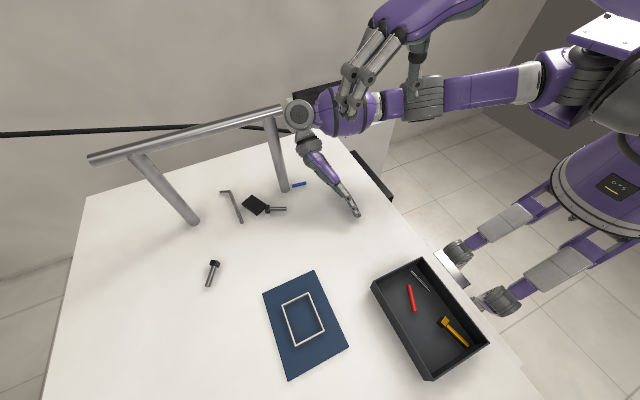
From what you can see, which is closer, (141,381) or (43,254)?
(141,381)

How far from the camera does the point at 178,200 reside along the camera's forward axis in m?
0.510

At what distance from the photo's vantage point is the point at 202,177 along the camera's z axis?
690mm

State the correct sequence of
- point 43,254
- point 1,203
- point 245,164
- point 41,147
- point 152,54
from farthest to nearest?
point 43,254, point 1,203, point 41,147, point 152,54, point 245,164

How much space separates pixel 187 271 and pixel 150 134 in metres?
0.978

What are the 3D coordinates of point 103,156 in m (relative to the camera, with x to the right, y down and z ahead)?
(-0.364, -0.073, 0.383)

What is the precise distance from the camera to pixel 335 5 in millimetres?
1083

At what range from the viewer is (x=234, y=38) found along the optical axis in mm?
1010

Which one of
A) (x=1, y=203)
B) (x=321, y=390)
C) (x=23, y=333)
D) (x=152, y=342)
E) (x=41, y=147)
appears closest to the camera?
(x=321, y=390)

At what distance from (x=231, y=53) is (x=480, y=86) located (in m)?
1.032

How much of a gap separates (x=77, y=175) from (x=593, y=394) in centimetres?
261.1

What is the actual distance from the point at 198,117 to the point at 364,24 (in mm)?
1002

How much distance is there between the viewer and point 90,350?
427mm

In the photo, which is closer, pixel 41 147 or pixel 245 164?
pixel 245 164

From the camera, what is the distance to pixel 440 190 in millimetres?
1710

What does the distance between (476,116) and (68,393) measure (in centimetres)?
296.5

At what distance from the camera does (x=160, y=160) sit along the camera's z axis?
126.6cm

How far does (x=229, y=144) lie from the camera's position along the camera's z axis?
1374mm

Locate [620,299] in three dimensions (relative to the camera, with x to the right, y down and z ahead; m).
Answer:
(1.615, 0.535, 1.222)

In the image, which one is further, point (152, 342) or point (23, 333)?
point (23, 333)

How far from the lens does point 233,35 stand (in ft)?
3.284

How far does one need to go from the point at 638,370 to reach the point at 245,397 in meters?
1.774

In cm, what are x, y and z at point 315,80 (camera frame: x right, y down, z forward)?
(-2.6, -68.9, 131.1)
